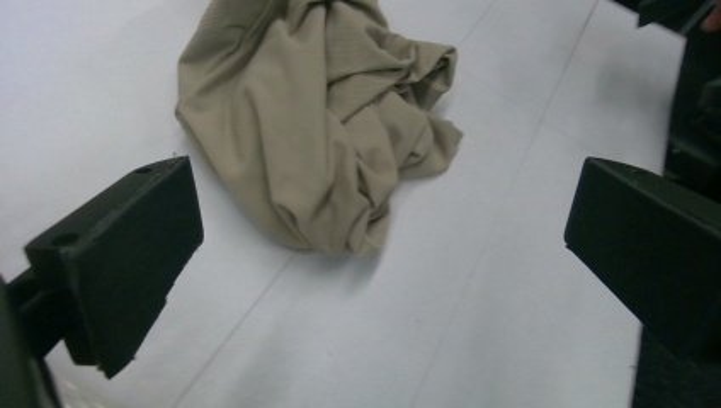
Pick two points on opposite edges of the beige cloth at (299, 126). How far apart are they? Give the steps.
Physical size ≈ 16.3 cm
Opposite edges: (184, 126), (453, 126)
Size in pixels = 453 − 184 = 269 px
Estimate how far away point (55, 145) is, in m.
0.203
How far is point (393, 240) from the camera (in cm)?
22.1
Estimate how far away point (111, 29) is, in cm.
25.0
